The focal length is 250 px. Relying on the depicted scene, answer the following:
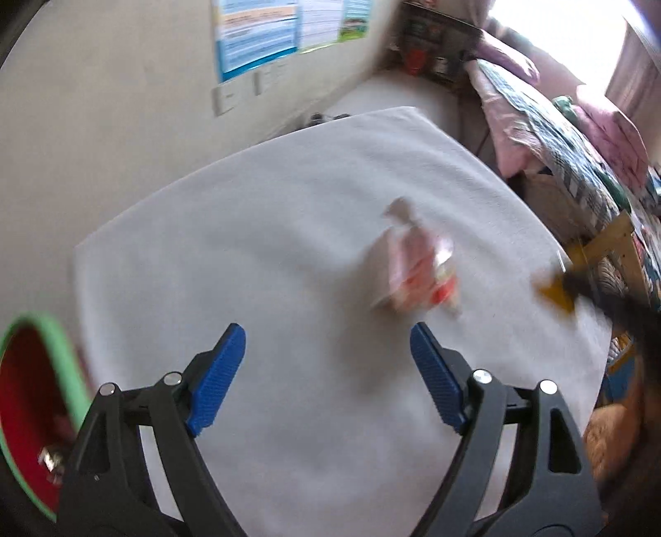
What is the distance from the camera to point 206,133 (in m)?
0.562

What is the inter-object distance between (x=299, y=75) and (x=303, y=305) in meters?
0.982

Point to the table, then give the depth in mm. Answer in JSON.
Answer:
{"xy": [248, 247], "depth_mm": 206}

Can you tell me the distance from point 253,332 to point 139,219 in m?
0.173

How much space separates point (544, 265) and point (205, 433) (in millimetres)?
394

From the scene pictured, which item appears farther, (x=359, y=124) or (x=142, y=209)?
(x=359, y=124)

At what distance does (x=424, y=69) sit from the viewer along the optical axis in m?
1.717

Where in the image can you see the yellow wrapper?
[555, 291]

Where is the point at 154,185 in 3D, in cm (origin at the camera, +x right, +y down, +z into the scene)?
(-41.2, -17.8, 47.8)

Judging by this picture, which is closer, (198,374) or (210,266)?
(198,374)

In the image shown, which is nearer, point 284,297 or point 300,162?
point 284,297

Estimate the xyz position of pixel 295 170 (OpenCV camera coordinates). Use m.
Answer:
(-0.036, -0.096, 0.259)

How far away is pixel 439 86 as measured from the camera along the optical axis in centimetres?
173.1

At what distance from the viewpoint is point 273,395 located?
15.2 cm

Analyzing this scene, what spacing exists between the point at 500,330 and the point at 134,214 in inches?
15.18

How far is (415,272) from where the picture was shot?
178 mm

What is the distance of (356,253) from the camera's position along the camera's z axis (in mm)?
216

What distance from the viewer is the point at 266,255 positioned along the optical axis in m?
0.205

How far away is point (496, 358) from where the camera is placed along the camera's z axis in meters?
0.178
